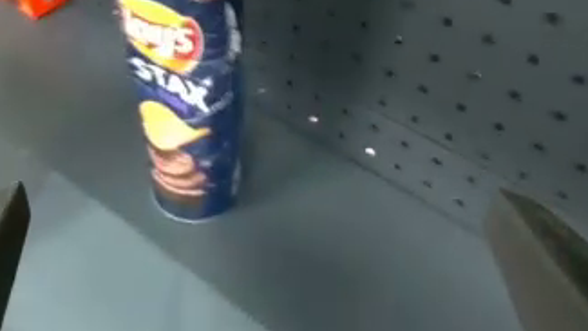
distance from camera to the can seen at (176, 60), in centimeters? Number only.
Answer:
31.0
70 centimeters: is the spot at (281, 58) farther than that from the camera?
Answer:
No
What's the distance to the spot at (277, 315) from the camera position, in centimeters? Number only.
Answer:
39.4
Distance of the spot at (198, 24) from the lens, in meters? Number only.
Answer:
0.295
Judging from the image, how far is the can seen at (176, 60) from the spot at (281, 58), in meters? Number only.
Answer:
0.148
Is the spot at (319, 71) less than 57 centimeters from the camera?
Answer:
Yes
